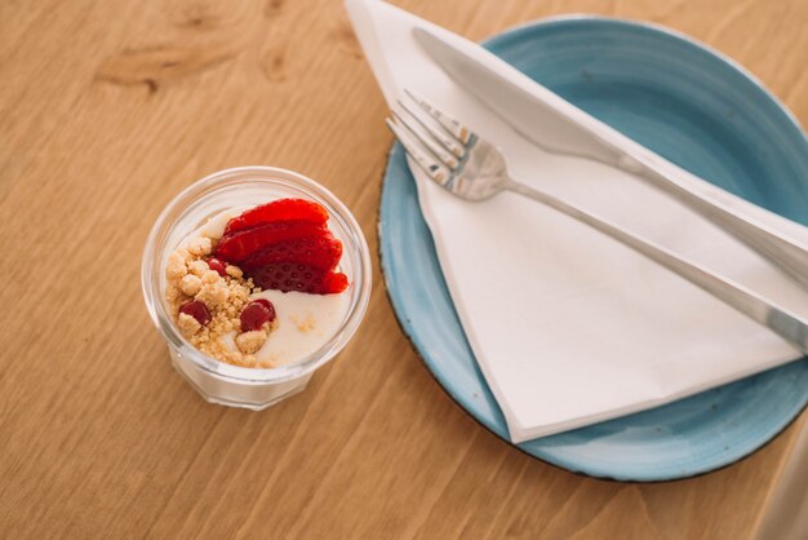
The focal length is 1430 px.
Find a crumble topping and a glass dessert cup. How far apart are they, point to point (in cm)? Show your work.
Crumble topping: at (216, 302), depth ≈ 45.7 cm
Glass dessert cup: at (195, 216), depth ≈ 48.0 cm
Offset in the image plane ≈ 3.0 cm
Depth offset = 48.0 − 45.7 = 2.3 cm
Straight-line distance = √(offset in the image plane² + depth offset²) = √(3.0² + 2.3²) = 3.8 cm
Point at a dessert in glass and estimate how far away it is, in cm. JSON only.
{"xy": [256, 283], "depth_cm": 46.8}
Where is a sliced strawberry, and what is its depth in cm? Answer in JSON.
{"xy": [262, 238], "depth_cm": 46.1}
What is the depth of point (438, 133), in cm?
51.5
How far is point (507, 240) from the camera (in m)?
0.514
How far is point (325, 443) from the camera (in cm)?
49.9
